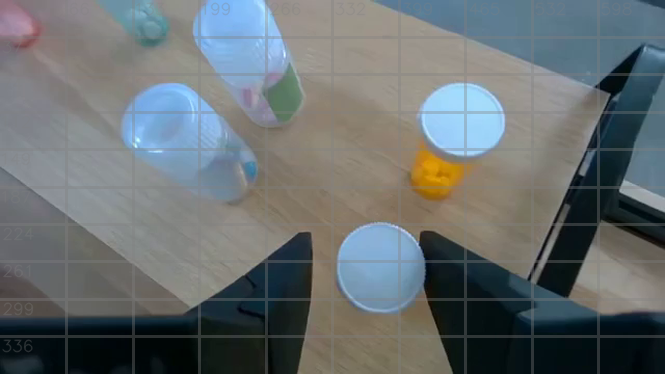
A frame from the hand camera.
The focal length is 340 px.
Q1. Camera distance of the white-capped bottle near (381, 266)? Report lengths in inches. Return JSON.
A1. {"estimate_in": 3.7}

